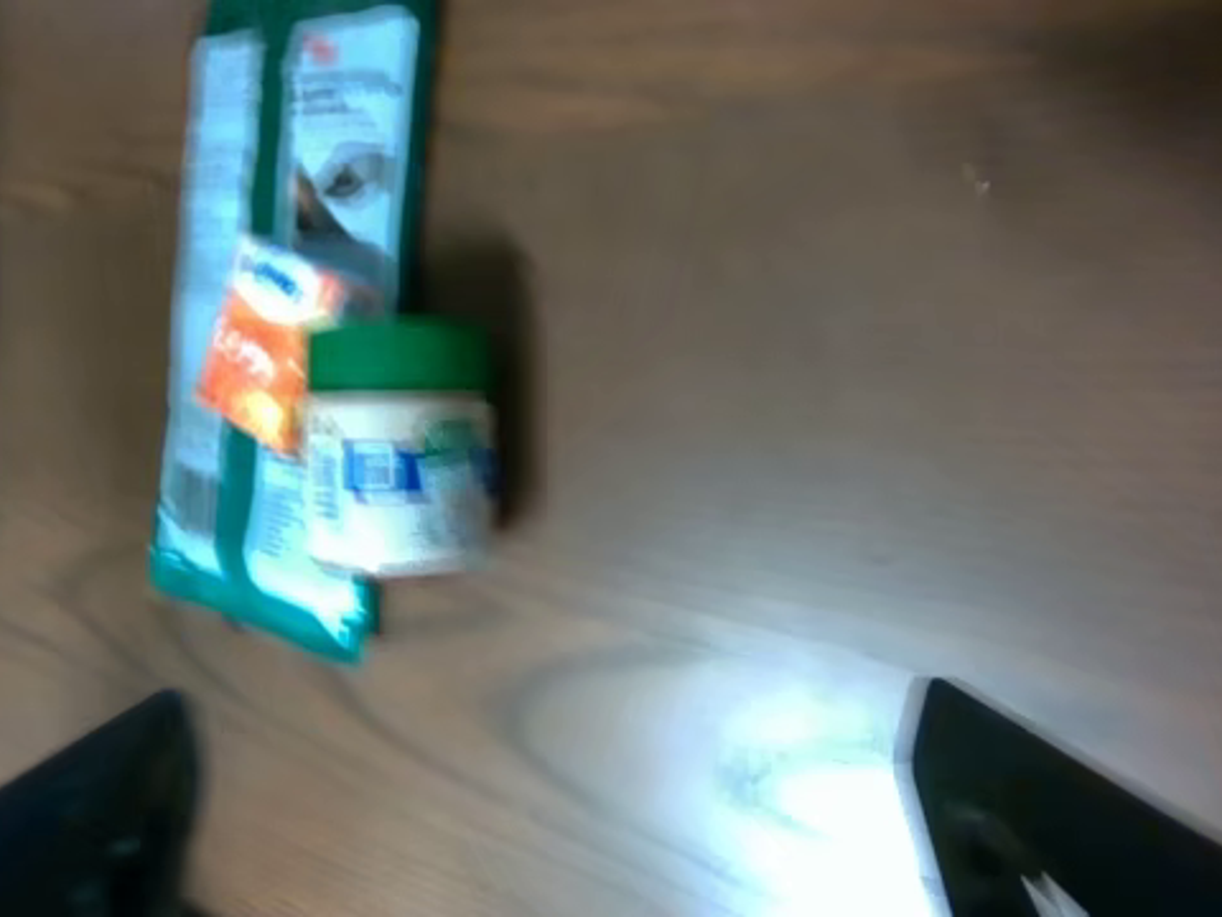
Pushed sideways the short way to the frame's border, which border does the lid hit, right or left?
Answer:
left
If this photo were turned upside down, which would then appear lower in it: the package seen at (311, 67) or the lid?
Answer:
the package
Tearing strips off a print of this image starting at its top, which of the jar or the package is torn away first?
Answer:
the package
